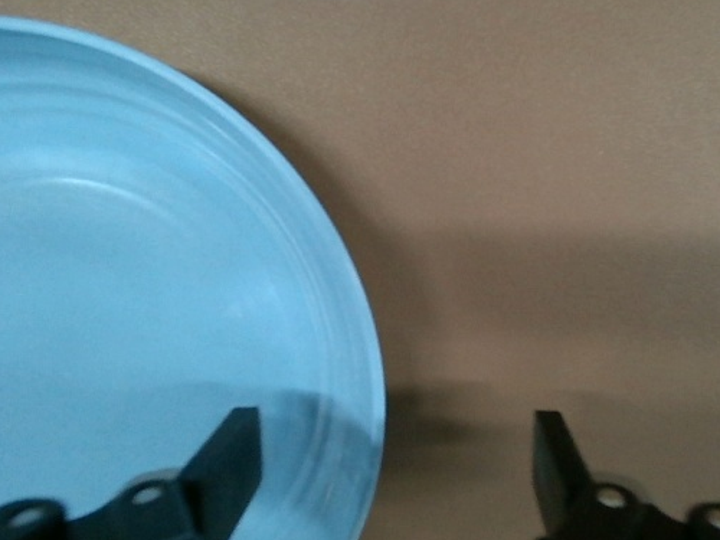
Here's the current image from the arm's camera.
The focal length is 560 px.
Looking at this wrist-camera photo, should the end effector go up or down to be pointed right at the blue plate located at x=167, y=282?
up

Give the lateral move that would center the gripper on the blue plate. Use meters. Leave out the unit. Positive means right.
-0.070

Estimate how much forward motion is left before the fingertips draw level with the blue plate. Use meters. Leave out the unit.
0.007

